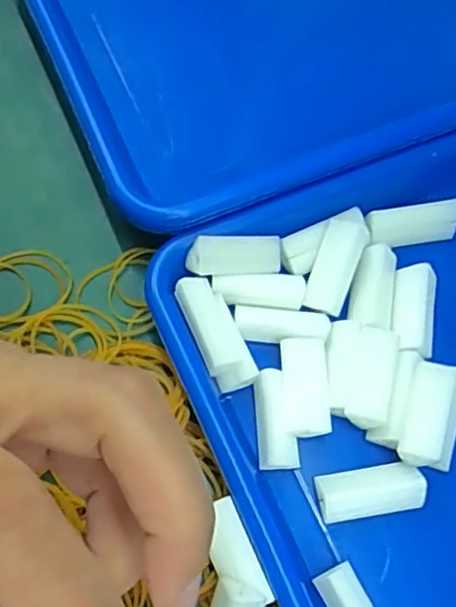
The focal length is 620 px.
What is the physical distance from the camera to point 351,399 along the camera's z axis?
0.940 feet

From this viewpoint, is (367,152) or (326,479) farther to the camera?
(367,152)

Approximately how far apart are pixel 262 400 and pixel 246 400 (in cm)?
1.4

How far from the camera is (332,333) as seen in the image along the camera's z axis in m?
0.302

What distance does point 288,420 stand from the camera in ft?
0.920

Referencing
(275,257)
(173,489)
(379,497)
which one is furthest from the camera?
(275,257)

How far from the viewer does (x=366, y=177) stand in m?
0.327

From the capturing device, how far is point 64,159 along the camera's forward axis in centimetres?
35.6

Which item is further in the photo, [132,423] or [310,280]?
[310,280]

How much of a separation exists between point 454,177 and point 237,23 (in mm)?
182

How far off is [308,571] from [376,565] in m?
0.030

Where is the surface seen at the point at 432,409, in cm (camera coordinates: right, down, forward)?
(8.9, 4.7, 27.6)

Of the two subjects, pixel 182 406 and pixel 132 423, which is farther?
pixel 182 406

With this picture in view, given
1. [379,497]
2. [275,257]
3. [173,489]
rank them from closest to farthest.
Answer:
[173,489]
[379,497]
[275,257]

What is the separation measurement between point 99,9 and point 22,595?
15.90 inches

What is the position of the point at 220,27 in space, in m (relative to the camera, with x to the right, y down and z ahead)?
(-0.007, -0.179, 0.422)

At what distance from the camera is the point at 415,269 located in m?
0.323

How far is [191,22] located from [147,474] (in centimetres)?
37.1

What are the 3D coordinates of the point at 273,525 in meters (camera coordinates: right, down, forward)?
(0.021, 0.101, 0.275)

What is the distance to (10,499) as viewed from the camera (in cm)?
9.8

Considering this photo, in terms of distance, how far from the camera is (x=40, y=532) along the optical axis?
97 millimetres

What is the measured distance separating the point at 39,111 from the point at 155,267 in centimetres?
14.0

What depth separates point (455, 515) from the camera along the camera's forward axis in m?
0.308
